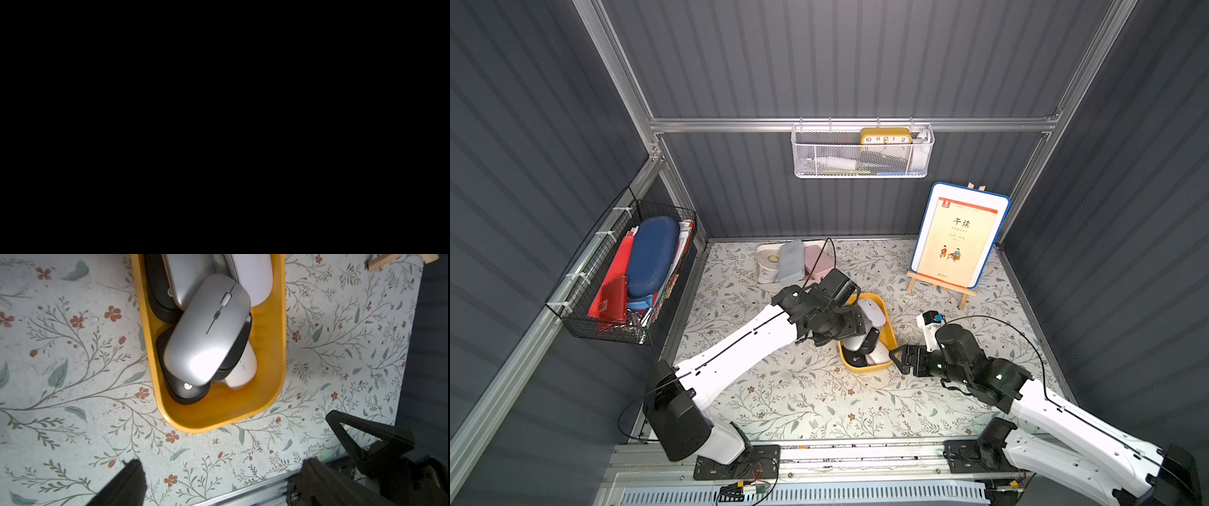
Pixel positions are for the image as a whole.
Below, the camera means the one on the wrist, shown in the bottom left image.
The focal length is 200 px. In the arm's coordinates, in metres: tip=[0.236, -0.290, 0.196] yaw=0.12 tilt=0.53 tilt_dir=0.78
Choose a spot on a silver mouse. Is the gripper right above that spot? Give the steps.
Silver mouse: at (207, 329)
Where the gripper would land: (166, 385)
Error right in the image ≈ 0.029 m
Error up in the image ≈ 0.060 m
Image right, in the arm's axes = (cos(yaw), sin(yaw)) = (cos(0.12), sin(0.12)) = (0.993, 0.120)
Image up, in the arm's axes = (-sin(yaw), cos(yaw)) = (-0.120, 0.993)
Move = error right × image right + error up × image up = 0.029 × (0.993, 0.120) + 0.060 × (-0.120, 0.993) = (0.022, 0.063) m
Goal = tip + move = (0.236, -0.290) + (0.022, 0.063) = (0.258, -0.227) m
Distance to move = √(0.022² + 0.063²) = 0.067 m
Lined up (within 0.02 m)? 0.067 ≥ 0.02, so no
